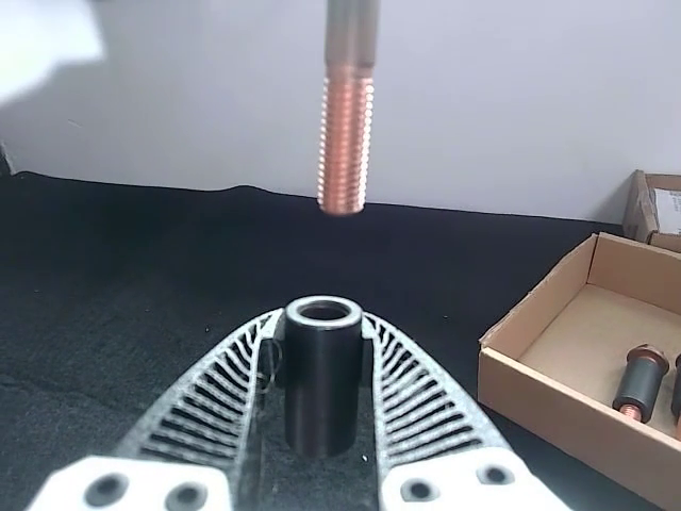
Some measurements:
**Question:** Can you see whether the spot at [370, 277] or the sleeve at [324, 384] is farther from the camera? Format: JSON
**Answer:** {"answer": "spot at [370, 277]"}

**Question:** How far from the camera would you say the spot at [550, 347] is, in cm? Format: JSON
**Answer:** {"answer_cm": 30.1}

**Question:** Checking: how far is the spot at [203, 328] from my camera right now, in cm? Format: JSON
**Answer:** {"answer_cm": 37.0}

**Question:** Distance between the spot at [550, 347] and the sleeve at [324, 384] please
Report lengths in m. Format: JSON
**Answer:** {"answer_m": 0.230}

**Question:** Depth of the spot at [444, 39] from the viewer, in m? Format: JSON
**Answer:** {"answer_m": 0.389}

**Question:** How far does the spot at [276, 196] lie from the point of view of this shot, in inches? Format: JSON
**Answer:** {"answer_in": 21.9}

